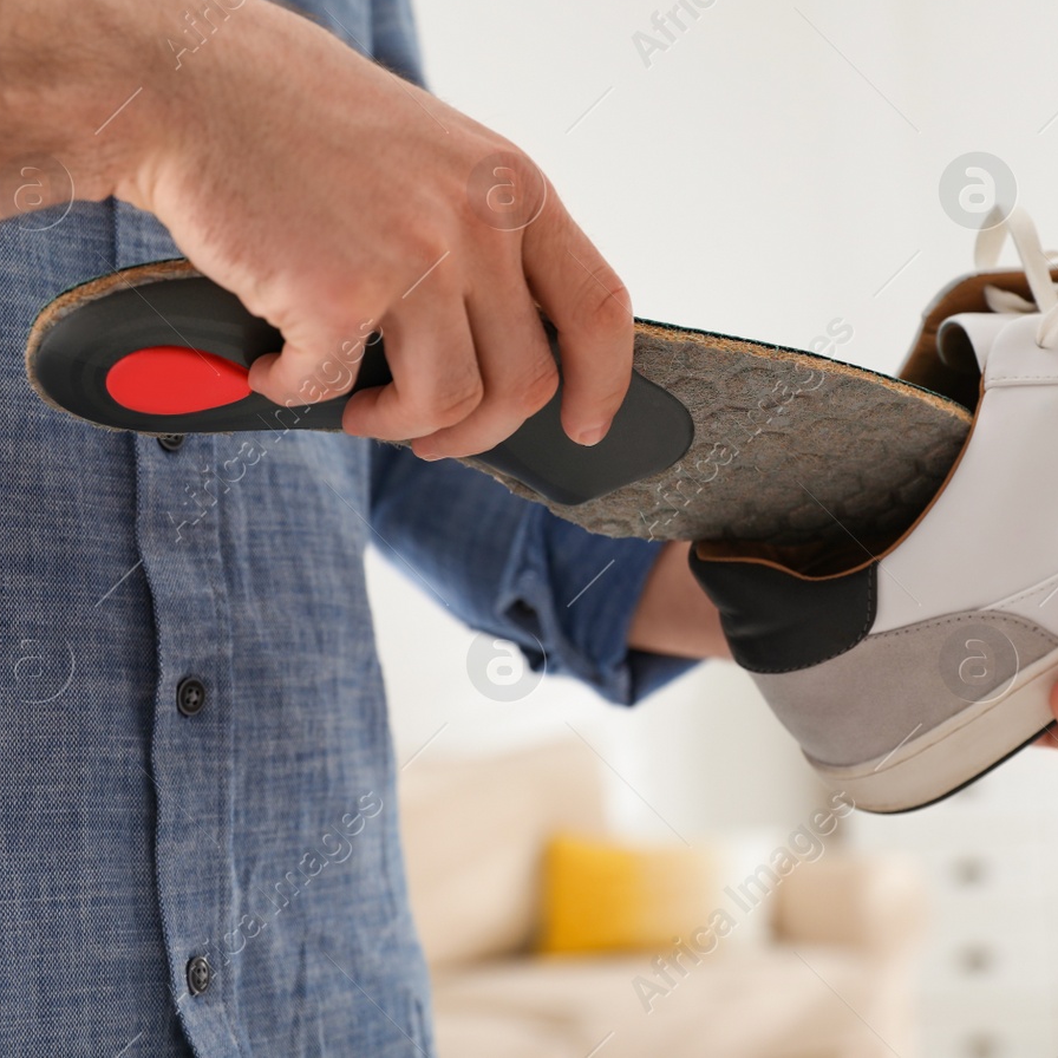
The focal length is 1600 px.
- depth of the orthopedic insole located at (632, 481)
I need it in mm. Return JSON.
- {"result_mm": 427}
